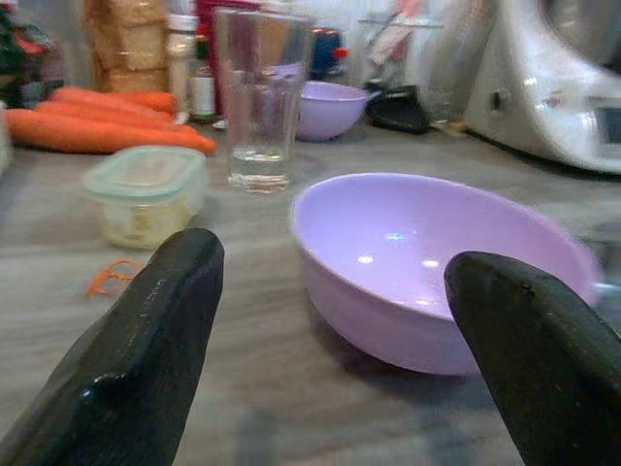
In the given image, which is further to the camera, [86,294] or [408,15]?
[408,15]

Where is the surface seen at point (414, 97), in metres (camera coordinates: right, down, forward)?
(0.157, -0.209, 0.614)

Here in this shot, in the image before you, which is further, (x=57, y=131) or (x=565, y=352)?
(x=57, y=131)

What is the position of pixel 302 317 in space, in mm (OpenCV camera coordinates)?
(-7, 48, 215)

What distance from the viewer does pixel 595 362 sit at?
0.058 metres

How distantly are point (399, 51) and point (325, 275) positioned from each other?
0.577 meters

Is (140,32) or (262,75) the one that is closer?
(262,75)

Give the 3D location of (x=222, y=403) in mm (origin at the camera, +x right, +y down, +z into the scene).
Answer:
(-39, 73, 165)

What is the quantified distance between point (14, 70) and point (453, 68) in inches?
24.94

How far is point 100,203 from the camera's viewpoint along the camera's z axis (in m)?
0.238

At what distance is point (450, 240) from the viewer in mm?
241

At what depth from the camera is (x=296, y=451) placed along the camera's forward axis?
0.491ft

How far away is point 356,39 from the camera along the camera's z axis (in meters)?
0.639

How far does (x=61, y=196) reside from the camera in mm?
315

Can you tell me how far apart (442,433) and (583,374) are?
4.76 inches

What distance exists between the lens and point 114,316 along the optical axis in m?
0.064

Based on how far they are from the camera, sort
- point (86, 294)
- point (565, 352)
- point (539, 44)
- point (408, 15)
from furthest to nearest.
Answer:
point (408, 15), point (539, 44), point (86, 294), point (565, 352)

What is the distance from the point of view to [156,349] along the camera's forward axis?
0.200ft

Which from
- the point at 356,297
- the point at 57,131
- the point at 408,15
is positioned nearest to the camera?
the point at 356,297

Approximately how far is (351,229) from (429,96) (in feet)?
1.762

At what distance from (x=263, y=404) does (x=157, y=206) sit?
0.463ft

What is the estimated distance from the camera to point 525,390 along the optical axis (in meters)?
0.073

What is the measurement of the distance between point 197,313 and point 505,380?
0.212ft
